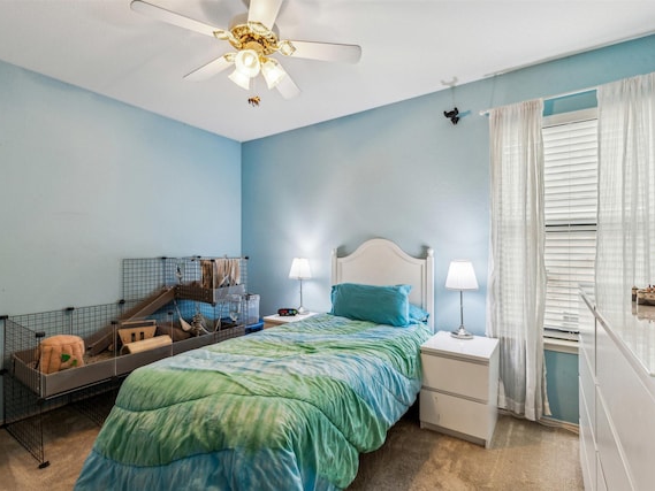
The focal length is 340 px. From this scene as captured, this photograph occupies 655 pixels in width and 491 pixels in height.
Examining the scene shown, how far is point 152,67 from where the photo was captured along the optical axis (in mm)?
2649

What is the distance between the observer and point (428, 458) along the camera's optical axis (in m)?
2.19

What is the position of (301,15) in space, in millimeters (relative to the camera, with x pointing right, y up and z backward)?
(-160, 1378, -2051)

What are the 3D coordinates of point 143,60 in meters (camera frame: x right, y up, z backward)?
(-1.39, 1.40, -2.55)

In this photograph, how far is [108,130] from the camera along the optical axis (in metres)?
3.16

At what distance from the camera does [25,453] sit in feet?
7.28

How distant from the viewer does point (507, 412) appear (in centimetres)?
275

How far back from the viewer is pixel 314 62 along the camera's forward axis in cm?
258

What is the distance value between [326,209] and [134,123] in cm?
212

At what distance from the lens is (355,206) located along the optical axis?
3.64m

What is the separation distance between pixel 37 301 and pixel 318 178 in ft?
9.21

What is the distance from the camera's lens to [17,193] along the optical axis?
2618 millimetres

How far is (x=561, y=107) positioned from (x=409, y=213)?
4.56ft

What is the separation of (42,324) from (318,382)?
253 cm

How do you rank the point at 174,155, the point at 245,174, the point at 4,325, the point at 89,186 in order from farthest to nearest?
the point at 245,174, the point at 174,155, the point at 89,186, the point at 4,325

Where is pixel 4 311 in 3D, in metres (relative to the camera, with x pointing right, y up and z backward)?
(-2.45, -0.50, -2.54)

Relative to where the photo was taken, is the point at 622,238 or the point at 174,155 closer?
the point at 622,238

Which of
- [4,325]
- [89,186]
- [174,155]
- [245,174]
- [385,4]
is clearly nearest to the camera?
[385,4]

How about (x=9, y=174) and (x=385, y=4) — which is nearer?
(x=385, y=4)

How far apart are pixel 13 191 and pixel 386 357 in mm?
3047

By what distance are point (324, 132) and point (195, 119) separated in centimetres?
142

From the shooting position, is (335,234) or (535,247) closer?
(535,247)

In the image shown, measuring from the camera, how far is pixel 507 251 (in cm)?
272
